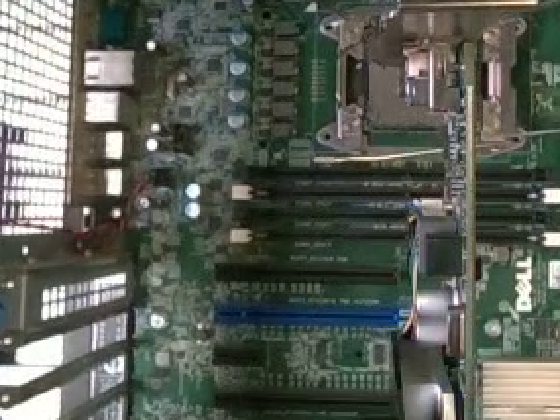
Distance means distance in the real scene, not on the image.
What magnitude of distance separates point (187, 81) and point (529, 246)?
0.616 ft

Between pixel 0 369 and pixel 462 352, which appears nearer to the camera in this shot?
pixel 462 352

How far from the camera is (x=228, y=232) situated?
15.50 inches

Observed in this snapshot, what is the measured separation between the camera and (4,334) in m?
0.29

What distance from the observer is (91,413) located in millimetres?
364

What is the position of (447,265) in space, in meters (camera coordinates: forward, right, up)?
(0.134, 0.029, -0.010)

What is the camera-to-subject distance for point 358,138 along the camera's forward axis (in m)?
0.38

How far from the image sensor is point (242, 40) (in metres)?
0.39

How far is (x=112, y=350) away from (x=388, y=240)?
140mm

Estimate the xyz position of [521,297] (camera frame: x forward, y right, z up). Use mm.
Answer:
(369, 117, -43)

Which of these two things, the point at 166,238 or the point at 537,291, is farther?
the point at 166,238

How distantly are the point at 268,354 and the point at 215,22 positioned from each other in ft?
0.55

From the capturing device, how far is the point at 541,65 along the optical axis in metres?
0.37

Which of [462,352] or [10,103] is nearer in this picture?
[462,352]

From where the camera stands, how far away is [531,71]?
0.37 m

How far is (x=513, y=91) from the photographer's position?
14.17 inches

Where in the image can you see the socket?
(433,69)

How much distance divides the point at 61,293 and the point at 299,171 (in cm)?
12.4

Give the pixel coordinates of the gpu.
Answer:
(470, 177)
